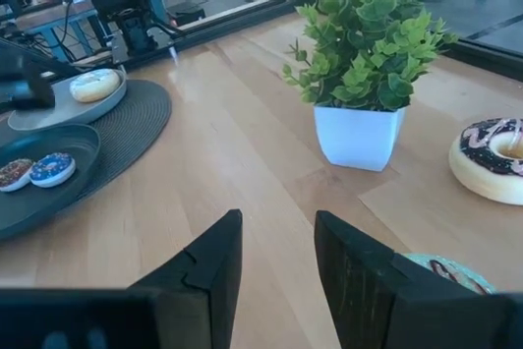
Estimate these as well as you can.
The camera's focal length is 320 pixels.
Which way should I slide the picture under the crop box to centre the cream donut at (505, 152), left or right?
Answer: left
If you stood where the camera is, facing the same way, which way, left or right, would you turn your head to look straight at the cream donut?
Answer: right
